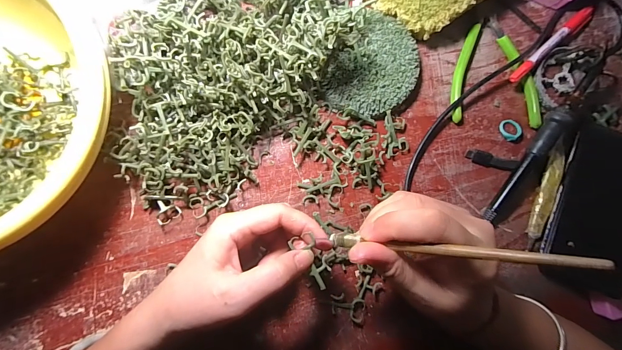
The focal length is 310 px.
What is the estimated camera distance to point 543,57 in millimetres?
329

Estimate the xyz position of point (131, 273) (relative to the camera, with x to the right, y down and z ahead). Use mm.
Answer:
(-164, 90, 282)

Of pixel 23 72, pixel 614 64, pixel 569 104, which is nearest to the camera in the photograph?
pixel 23 72

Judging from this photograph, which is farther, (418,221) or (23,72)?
(23,72)

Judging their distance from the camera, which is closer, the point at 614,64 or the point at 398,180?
the point at 398,180

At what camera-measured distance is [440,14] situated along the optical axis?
29.5 cm

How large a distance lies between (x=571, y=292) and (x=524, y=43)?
271mm

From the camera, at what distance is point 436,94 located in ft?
1.081

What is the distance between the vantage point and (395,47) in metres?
0.302

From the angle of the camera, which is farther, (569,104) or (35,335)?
(569,104)

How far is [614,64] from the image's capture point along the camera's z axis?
35.9cm

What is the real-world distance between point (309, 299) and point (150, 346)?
0.140 meters

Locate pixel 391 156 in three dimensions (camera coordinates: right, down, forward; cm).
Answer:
(8.2, -1.9, 31.8)

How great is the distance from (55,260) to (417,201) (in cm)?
30.9

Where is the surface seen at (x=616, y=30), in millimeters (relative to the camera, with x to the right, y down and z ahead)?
(347, -164, 360)

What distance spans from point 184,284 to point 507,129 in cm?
34.2

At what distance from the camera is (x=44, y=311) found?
27.2 centimetres

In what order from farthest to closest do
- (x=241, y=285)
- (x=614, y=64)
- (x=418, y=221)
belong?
(x=614, y=64)
(x=241, y=285)
(x=418, y=221)

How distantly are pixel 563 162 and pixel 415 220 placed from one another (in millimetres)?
254

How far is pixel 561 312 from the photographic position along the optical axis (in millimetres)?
327

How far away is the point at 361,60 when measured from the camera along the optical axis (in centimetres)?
29.4

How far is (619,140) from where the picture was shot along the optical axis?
0.337 meters

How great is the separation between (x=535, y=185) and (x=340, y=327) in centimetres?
25.0
